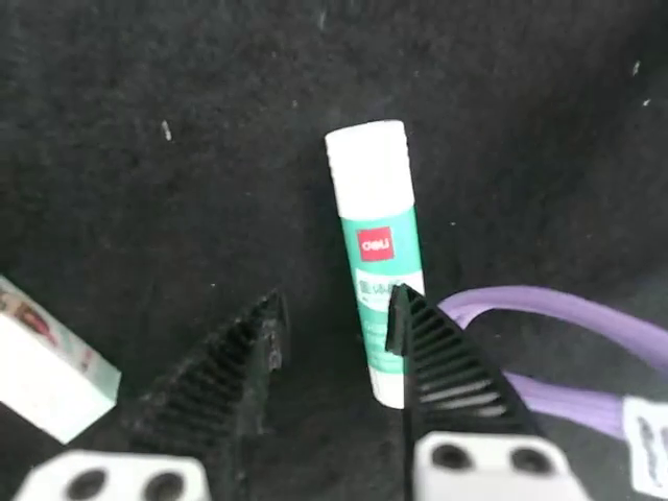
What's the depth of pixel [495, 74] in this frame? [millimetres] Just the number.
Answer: 144
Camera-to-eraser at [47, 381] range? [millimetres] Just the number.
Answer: 112
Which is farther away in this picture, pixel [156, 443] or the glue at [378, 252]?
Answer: glue at [378, 252]
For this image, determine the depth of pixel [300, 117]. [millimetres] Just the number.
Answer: 129
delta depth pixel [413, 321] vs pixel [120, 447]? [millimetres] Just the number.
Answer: 27
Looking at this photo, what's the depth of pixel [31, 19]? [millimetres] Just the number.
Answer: 106
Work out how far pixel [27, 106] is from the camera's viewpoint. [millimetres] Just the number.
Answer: 110
